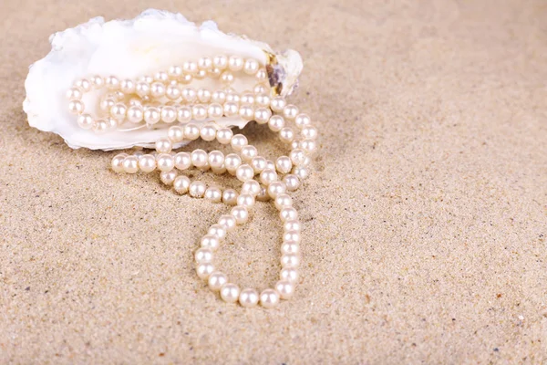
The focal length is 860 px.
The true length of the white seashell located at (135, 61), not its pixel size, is 11 centimeters.
